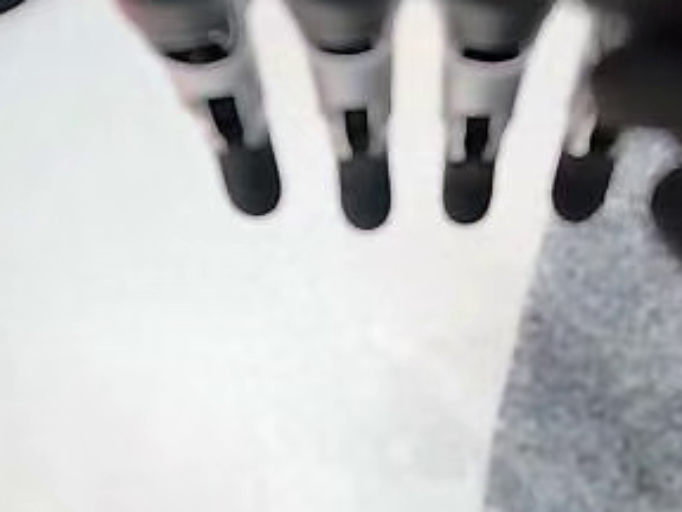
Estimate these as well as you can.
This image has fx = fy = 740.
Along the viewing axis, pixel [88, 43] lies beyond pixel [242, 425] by 36 centimeters.
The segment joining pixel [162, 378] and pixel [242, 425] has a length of 10 centimeters.
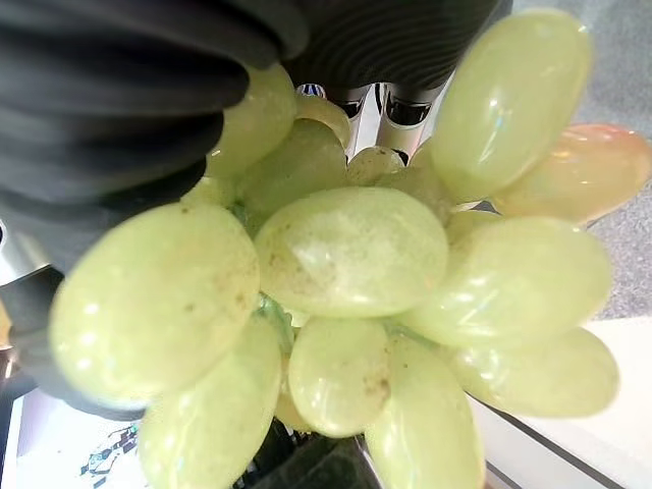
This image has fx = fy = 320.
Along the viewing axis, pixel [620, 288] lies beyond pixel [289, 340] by 69 centimeters.
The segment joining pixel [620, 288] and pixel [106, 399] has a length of 105 centimeters.
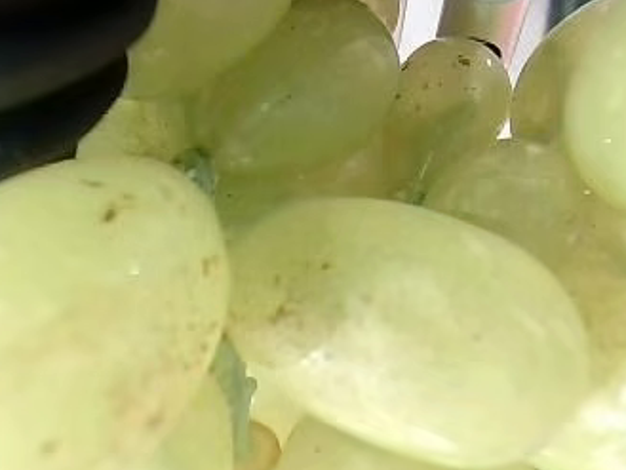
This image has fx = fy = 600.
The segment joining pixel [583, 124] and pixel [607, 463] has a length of 4 centimeters.
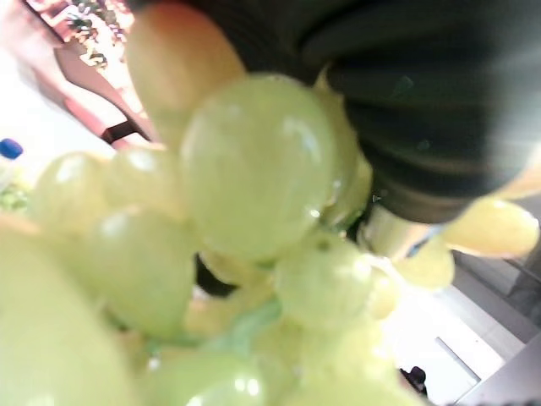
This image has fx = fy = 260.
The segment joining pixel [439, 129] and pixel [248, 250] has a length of 5 centimeters.
